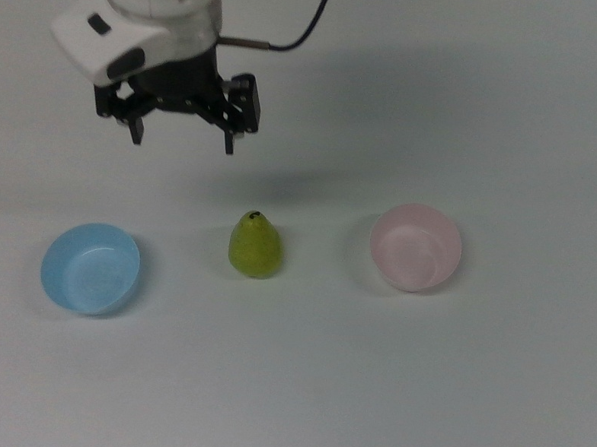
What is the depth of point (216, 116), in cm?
64.6
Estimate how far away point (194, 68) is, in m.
0.570
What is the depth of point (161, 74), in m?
0.565
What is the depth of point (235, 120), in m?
0.668
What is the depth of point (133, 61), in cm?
51.8
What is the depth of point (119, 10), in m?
0.506
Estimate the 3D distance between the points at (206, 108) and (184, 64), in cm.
8.0
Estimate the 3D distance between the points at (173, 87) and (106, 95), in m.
0.090
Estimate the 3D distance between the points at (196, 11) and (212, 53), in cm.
7.1
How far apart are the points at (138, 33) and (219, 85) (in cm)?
12.8
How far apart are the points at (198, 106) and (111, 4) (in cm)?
13.4
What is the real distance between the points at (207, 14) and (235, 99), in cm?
11.8
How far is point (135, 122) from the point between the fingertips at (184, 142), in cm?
5.7
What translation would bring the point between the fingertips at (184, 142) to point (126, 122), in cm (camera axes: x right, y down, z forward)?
-4.6, -1.3, -4.4
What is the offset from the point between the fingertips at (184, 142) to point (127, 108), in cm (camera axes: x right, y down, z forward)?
-4.4, -2.7, -4.8
